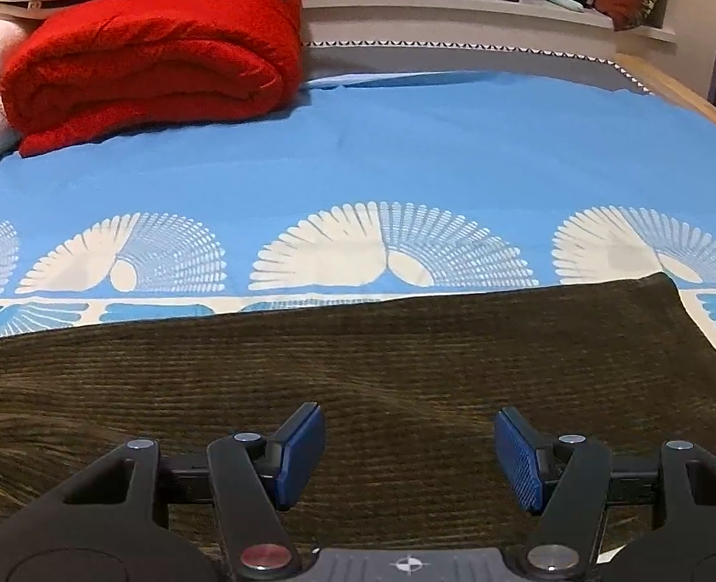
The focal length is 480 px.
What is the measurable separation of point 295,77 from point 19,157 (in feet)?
2.012

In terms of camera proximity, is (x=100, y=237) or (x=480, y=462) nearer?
(x=480, y=462)

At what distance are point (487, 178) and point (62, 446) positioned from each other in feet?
1.870

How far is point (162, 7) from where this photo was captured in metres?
0.678

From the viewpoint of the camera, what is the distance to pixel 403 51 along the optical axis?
1.135m

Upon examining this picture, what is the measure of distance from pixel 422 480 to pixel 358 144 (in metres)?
0.542

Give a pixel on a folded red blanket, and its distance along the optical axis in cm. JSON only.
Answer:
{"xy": [154, 54], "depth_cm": 69.5}

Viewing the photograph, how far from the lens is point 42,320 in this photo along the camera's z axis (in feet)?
1.473

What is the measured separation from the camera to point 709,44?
0.945 m

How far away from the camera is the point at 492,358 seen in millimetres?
360

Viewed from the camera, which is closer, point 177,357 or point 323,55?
point 177,357

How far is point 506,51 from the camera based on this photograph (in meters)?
1.163

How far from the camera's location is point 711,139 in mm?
720

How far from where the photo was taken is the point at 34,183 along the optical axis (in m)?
0.711

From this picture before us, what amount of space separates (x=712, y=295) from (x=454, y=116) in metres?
0.521

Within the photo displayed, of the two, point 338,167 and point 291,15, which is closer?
point 338,167

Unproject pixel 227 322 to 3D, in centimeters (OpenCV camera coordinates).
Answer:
(-10.9, 2.5, 39.2)

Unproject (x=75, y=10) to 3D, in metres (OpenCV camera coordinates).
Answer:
(-0.555, -0.528, 0.693)
